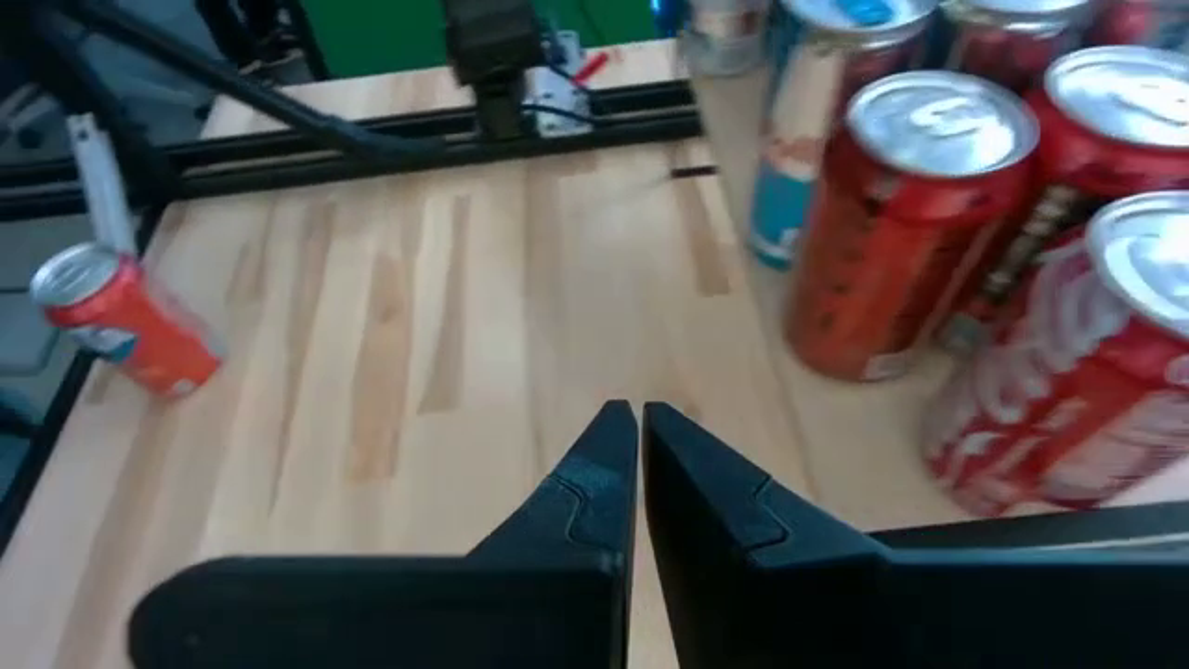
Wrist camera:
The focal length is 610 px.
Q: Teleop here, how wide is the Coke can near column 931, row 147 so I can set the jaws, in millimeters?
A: 58 millimeters
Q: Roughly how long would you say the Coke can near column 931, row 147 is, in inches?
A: 4.9 inches
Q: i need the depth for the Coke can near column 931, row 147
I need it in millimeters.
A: 189 millimeters
